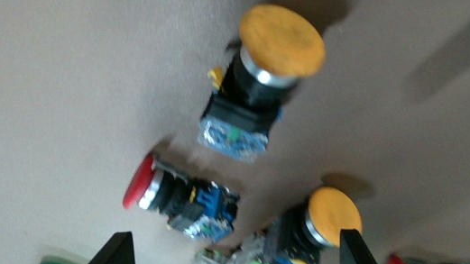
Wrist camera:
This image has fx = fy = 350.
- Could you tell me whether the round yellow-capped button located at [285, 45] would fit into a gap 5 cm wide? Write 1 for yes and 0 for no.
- 1
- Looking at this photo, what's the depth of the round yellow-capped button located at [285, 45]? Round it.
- Around 0.14 m.
